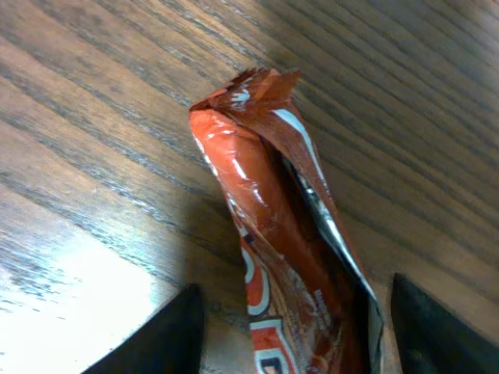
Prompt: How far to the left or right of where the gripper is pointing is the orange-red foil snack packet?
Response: 0.6 cm to the right

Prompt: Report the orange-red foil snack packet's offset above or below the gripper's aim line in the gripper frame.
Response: 1.5 cm up

